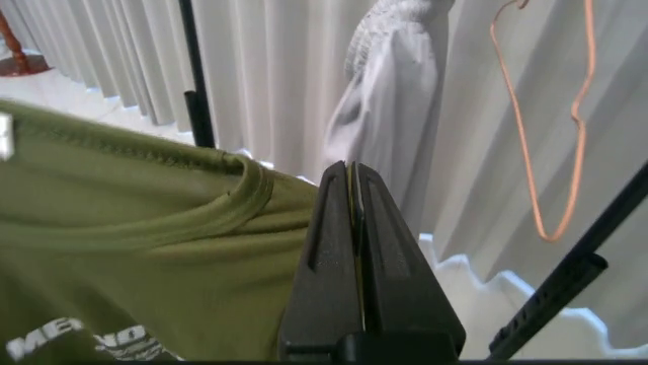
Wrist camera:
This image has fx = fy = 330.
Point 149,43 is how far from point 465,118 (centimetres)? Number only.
154.4
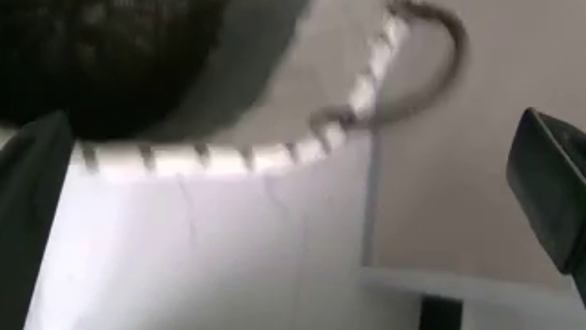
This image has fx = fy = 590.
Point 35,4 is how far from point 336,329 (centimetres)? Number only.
74.1
